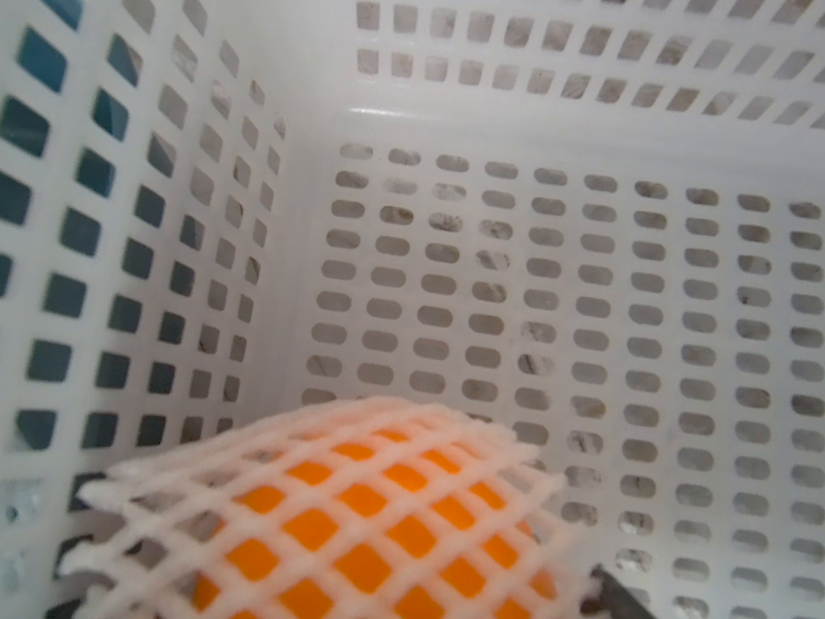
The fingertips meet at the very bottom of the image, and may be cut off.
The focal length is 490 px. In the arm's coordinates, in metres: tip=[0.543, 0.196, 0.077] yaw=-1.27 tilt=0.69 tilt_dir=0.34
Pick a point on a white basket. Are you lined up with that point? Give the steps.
White basket: at (741, 328)
Where the gripper would land if lowered straight down: (373, 600)
Error right in the picture ≈ 0.109 m
Error up in the picture ≈ 0.059 m
Picture right, in the arm's axes = (cos(yaw), sin(yaw)) = (cos(-1.27), sin(-1.27)) = (0.296, -0.955)
Picture up, in the arm's axes = (-sin(yaw), cos(yaw)) = (0.955, 0.296)
Move = error right × picture right + error up × picture up = 0.109 × (0.296, -0.955) + 0.059 × (0.955, 0.296) = (0.089, -0.087) m
Goal = tip + move = (0.543, 0.196) + (0.089, -0.087) = (0.632, 0.109) m
Distance to move = √(0.089² + (-0.087)²) = 0.124 m
Lined up (within 0.02 m)? 0.124 ≥ 0.02, so no
